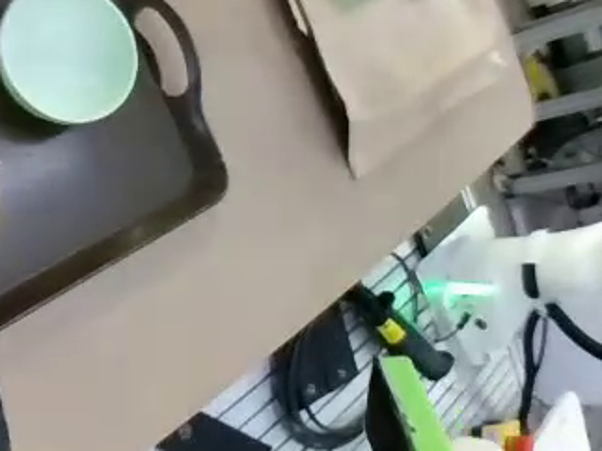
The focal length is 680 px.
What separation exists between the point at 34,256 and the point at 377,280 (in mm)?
593

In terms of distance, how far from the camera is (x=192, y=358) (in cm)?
59.1

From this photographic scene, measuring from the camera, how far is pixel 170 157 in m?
0.590

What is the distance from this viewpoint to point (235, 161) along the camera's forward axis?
0.646 m

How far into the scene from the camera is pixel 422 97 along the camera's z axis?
859 mm

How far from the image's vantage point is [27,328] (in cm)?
48.8

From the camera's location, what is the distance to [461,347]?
3.609 feet

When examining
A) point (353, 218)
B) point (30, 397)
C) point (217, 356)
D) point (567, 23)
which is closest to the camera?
point (30, 397)

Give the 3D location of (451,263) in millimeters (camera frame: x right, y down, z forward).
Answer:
(247, 63, 1087)

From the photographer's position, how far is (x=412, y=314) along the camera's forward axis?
3.415 feet

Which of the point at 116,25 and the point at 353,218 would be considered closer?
the point at 116,25

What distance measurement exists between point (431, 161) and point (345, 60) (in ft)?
0.635

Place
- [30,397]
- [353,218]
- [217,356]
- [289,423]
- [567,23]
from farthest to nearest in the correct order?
[567,23] → [289,423] → [353,218] → [217,356] → [30,397]

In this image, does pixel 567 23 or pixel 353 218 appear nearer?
pixel 353 218

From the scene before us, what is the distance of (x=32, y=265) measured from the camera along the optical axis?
492mm

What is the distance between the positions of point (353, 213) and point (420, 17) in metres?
0.311

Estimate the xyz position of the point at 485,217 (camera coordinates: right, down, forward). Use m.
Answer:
(0.335, -0.013, 1.196)

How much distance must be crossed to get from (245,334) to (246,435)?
0.216 m

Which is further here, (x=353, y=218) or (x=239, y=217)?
(x=353, y=218)

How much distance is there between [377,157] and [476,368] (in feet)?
1.692

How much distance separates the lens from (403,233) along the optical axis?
2.665ft

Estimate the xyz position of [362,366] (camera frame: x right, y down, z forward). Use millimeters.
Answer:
(89, 200, 949)

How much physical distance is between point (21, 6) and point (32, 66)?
0.046 meters
